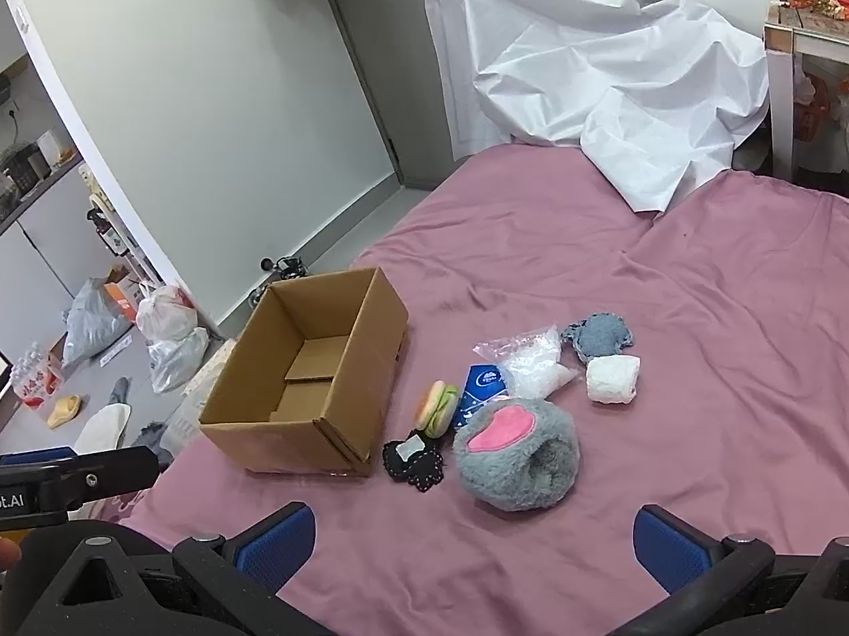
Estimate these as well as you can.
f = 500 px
- how wide the white soft block at [608, 376] is?
1) 0.8cm
2) 4.3cm
3) 1.4cm
4) 2.5cm
- 2
- At what distance from the camera does the white soft block at [608, 376] appear?
1) 15.5cm
2) 9.6cm
3) 40.6cm
4) 25.1cm
- 3
- The blue tissue pack at [486, 385] or the white sheet at [553, 46], which one's closer?
1) the white sheet
2) the blue tissue pack
- 2
